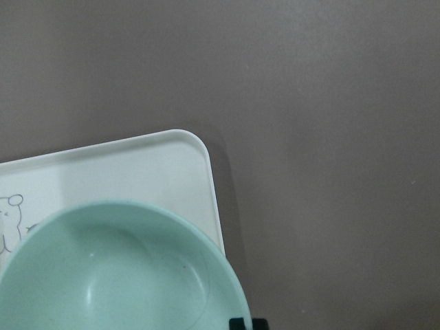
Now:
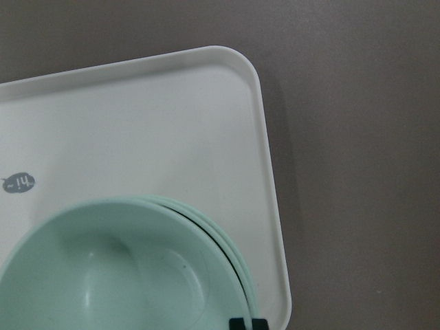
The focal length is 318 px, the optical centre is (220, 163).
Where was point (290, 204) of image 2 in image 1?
[236, 245]
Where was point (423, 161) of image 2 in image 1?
[334, 211]
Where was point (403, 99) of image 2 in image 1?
[318, 163]
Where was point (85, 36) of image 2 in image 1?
[82, 119]
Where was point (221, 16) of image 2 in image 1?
[181, 103]
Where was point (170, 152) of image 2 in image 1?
hidden
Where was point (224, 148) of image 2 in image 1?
[186, 204]
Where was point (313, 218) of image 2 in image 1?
[253, 255]
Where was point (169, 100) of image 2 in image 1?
[145, 167]
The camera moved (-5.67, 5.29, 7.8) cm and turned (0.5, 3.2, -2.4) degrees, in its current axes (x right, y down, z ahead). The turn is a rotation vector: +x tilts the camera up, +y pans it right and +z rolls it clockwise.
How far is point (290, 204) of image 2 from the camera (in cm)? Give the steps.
In image 1: (236, 245)
Lens distortion: small
With the camera's turn undone = (236, 245) rotated by (-0.5, -3.2, 2.4) degrees = (215, 248)
Shift in x = 215 − 290 = -75 px
Pixels from centre = 215 − 220 = -5 px
Depth = (focal length × move right − pixels from centre × move ahead) ÷ shift = (318 × (-5.67) − (-5) × 7.8) ÷ (-75) = (-1803.06 − (-39)) ÷ (-75) = -1764.06 ÷ (-75) = 23.5 cm
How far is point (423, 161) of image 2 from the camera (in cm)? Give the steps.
In image 1: (334, 211)
Lens distortion: small
With the camera's turn undone = (334, 211) rotated by (-0.5, -3.2, 2.4) degrees = (312, 217)
Shift in x = 312 − 423 = -111 px
Pixels from centre = 312 − 220 = 92 px
Depth = (focal length × move right − pixels from centre × move ahead) ÷ shift = (318 × (-5.67) − 92 × 7.8) ÷ (-111) = (-1803.06 − 717.6) ÷ (-111) = -2520.66 ÷ (-111) = 22.7 cm
